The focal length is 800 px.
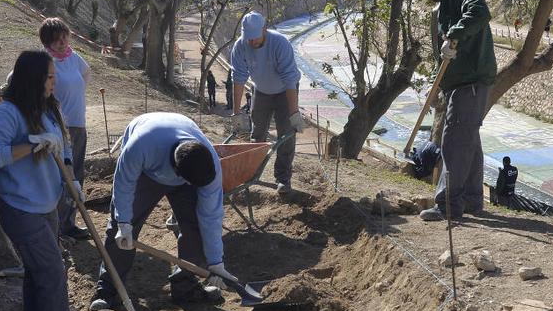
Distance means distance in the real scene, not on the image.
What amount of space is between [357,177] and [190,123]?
151 inches

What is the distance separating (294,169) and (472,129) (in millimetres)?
2701

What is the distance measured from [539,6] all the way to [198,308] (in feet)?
20.9

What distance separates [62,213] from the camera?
20.1 feet

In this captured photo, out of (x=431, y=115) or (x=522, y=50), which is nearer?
(x=522, y=50)

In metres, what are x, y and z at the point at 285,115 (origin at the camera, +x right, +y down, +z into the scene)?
(0.08, -0.37, 7.37)

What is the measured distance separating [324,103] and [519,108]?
812 cm

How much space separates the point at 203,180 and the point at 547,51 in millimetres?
6976

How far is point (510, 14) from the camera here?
32.3 m

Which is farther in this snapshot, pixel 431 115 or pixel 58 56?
pixel 431 115

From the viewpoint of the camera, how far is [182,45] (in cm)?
4754

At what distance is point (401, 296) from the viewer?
17.1ft

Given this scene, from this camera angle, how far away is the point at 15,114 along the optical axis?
13.5 ft

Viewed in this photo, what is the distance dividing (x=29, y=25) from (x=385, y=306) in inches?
691

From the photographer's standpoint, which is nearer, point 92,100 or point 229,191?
point 229,191

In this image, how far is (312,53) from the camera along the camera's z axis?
162 feet

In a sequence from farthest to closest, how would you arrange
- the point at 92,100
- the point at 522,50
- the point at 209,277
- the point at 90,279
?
the point at 92,100 → the point at 522,50 → the point at 90,279 → the point at 209,277

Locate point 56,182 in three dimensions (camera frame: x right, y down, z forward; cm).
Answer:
(-116, 14, 429)

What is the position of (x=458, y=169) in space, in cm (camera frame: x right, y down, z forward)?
(144, 11, 622)

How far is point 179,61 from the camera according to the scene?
3615 cm

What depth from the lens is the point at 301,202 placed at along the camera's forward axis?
725 centimetres

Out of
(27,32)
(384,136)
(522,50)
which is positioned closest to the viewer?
(522,50)

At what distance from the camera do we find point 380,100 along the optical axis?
40.2 feet
